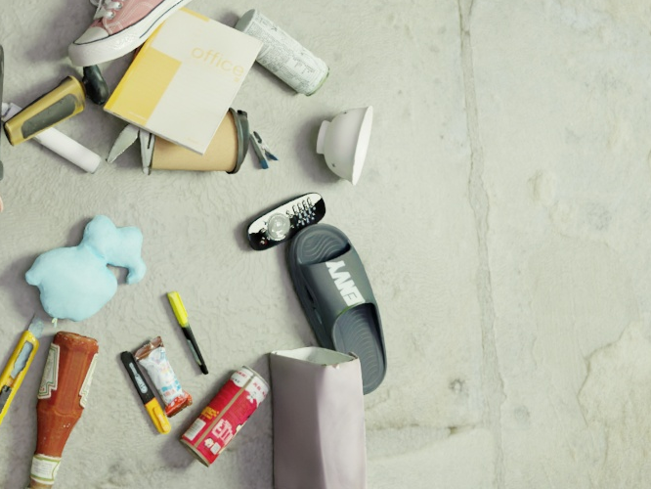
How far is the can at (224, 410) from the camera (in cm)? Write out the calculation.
Opposite edges: (258, 374), (192, 454)
Physical span parallel to the image plane: about 14.0 cm
Apparent span = sqrt((258 - 192)^2 + (454 - 374)^2) = 104 px
Focal length: about 900 px
Depth = focal length * physical span / apparent span = 900 * 14.0 / 104 = 121.2 cm
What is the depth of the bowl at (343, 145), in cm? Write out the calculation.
Opposite edges: (368, 106), (349, 182)
Physical span parallel to the image plane: about 11.6 cm
Apparent span = sqrt((368 - 349)^2 + (182 - 106)^2) = 78 px
Depth = focal length * physical span / apparent span = 900 * 11.6 / 78 = 133.8 cm
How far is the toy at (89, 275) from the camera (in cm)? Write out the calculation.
Opposite edges: (41, 304), (142, 233)
Physical span parallel to the image plane: about 15.9 cm
Apparent span = sqrt((142 - 41)^2 + (304 - 233)^2) = 123 px
Depth = focal length * physical span / apparent span = 900 * 15.9 / 123 = 116.3 cm
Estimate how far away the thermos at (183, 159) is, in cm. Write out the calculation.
Opposite edges: (151, 135), (249, 138)
Physical span parallel to the image plane: about 13.2 cm
Apparent span = sqrt((249 - 151)^2 + (138 - 135)^2) = 98 px
Depth = focal length * physical span / apparent span = 900 * 13.2 / 98 = 121.2 cm
